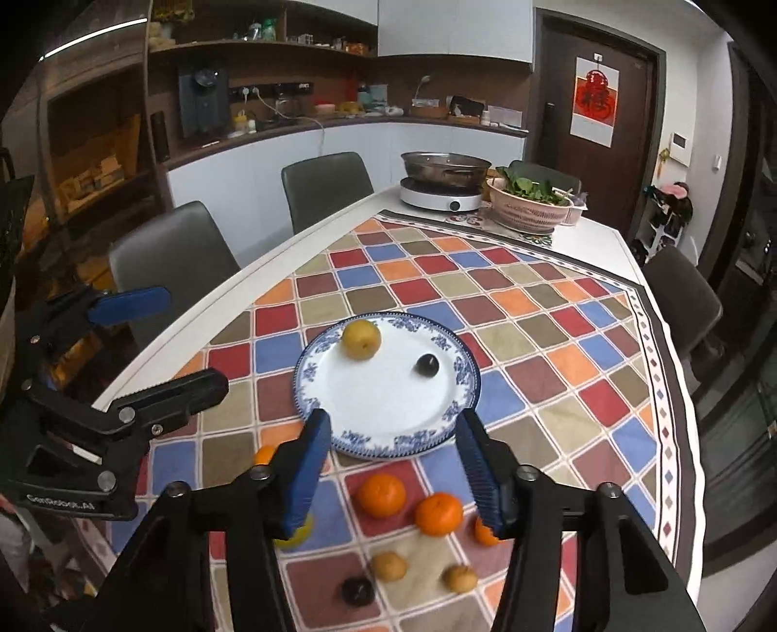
### Is the small yellow fruit at (x=360, y=334) nearer the camera than the dark round fruit at (x=357, y=591), or is it the reverse?
A) the small yellow fruit B) the dark round fruit
B

### For a 0.81 inches opening, is the small yellow fruit at (x=360, y=334) narrow enough?
A) No B) Yes
A

### Verify: width of the blue-rimmed plate > 10 inches?
A) Yes B) No
B

### From the camera, how far is the blue-rimmed plate?
A) 7.3 inches B) 21.2 inches C) 12.5 inches
C

